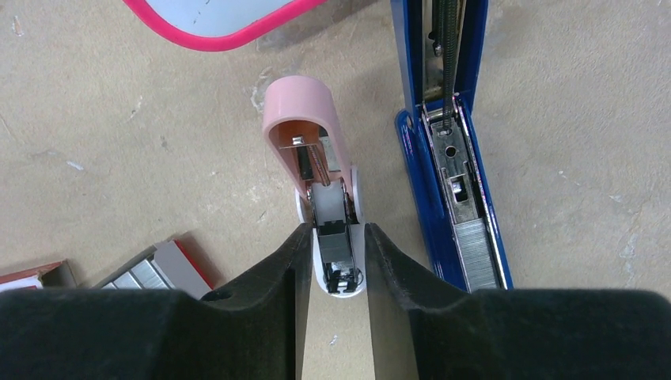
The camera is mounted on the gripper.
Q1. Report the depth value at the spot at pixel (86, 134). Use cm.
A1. The spot at pixel (86, 134) has a depth from the camera of 17.8 cm.

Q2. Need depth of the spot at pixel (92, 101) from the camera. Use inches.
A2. Seen from the camera, the spot at pixel (92, 101) lies at a depth of 6.9 in.

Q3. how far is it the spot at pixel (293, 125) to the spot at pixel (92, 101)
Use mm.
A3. The vector from the spot at pixel (293, 125) to the spot at pixel (92, 101) has a length of 135 mm.

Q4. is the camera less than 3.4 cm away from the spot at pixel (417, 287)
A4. No.

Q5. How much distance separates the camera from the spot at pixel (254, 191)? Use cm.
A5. From the viewpoint of this photo, the spot at pixel (254, 191) is 17.5 cm away.

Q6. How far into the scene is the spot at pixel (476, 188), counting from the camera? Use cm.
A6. Seen from the camera, the spot at pixel (476, 188) lies at a depth of 13.7 cm.

